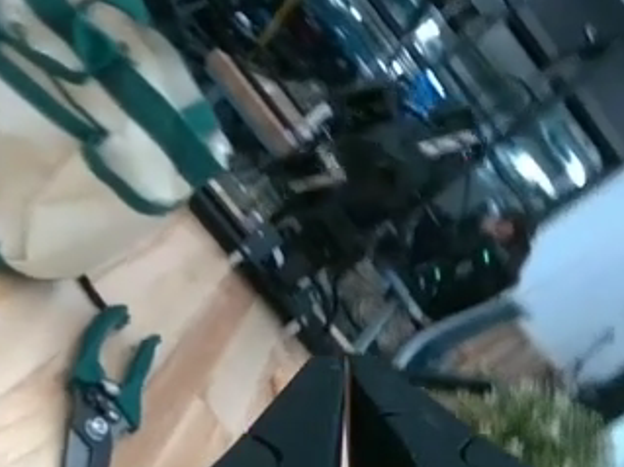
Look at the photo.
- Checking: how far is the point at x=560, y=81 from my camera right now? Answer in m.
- 3.91 m
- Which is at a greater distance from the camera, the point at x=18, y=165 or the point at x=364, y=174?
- the point at x=364, y=174
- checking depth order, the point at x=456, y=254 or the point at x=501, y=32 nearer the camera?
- the point at x=456, y=254
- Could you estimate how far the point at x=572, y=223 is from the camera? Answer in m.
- 4.00 m
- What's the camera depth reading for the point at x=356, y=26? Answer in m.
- 3.93 m
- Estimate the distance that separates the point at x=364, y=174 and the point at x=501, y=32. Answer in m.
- 3.50 m
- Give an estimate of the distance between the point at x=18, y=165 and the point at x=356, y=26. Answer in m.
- 3.80 m
